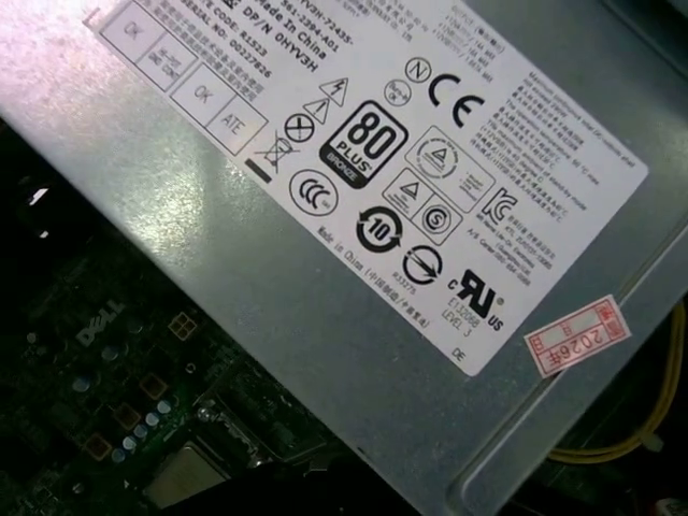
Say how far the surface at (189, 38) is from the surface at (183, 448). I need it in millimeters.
185 millimeters.
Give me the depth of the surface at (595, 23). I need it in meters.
0.066 meters.
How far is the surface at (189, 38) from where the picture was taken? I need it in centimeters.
6.4 centimeters.
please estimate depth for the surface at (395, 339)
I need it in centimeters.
6.3 centimeters.
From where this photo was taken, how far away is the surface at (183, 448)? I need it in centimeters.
19.5 centimeters.
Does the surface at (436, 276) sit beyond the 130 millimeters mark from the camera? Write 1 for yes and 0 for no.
0
